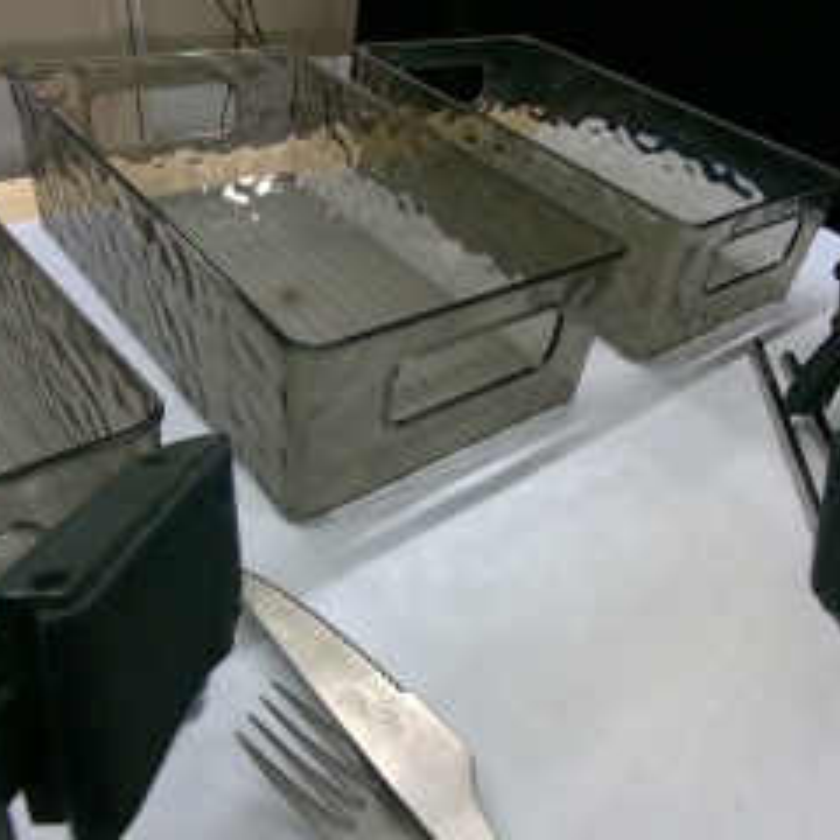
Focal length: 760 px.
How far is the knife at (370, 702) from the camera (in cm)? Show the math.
Real size ≈ 1.7 cm
Endpoints: (344, 726), (394, 683)
Size in the image = √((394 − 344)² + (726 − 683)²) = 66 px
Depth = focal length × real size / size in the image = 760 × 1.7 / 66 = 19.6 cm
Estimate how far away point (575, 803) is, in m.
0.207
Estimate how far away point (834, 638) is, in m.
0.265
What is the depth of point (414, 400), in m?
0.323
